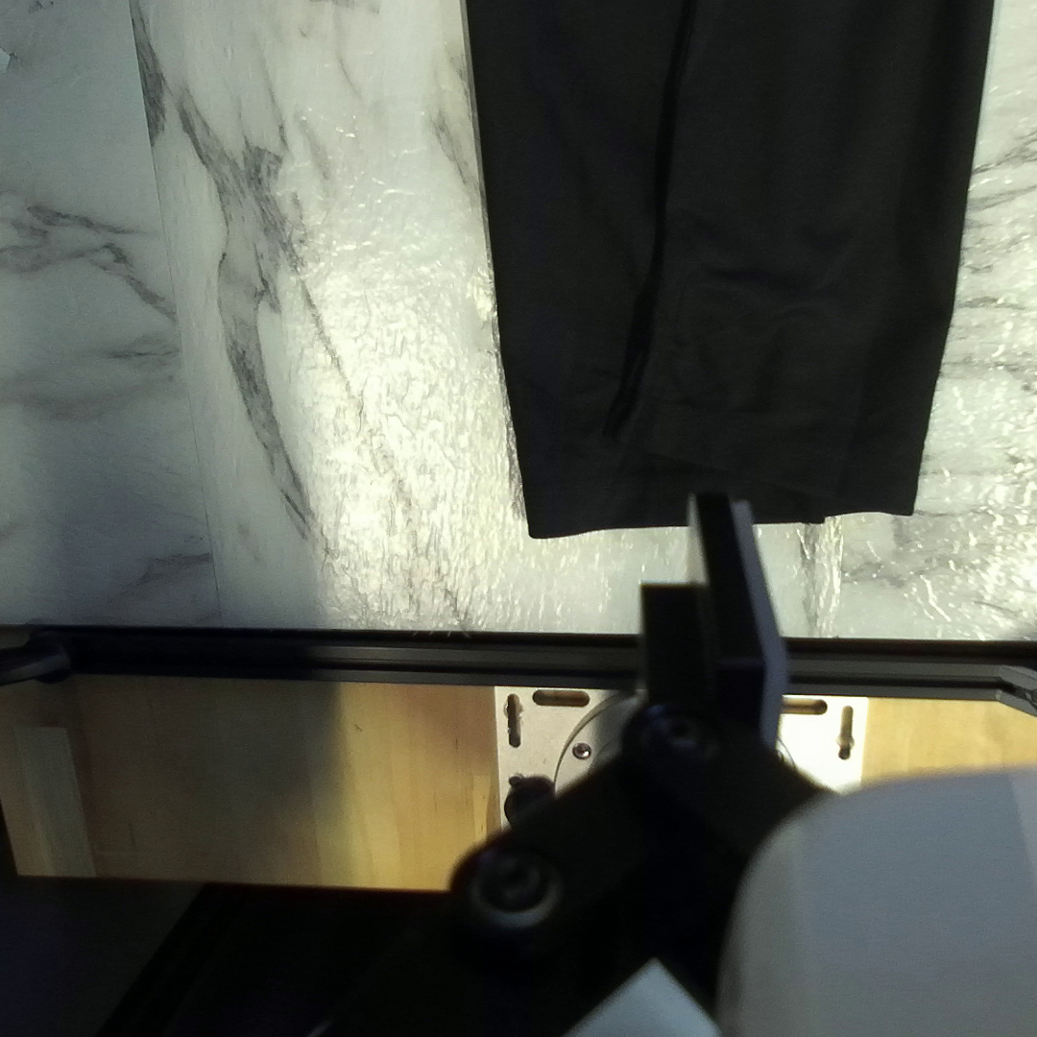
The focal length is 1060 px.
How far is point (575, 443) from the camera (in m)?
0.476
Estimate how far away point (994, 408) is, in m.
0.467
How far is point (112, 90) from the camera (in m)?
0.452
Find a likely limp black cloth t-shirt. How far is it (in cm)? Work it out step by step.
Pixel: (729, 138)
Endpoints: (494, 268), (956, 268)
Apparent size = 956 - 494 = 462 px
True size ~ 19.6 cm
Distance from the camera = focal length * true size / apparent size = 1060 * 19.6 / 462 = 45.0 cm
